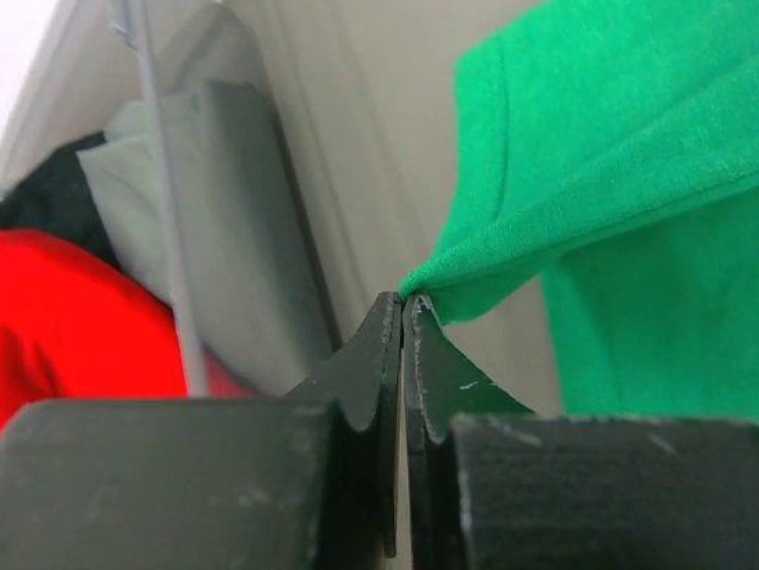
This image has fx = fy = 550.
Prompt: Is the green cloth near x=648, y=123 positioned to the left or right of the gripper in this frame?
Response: I'm going with right.

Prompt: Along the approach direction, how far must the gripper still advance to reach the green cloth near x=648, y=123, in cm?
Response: Close to 5.7 cm.

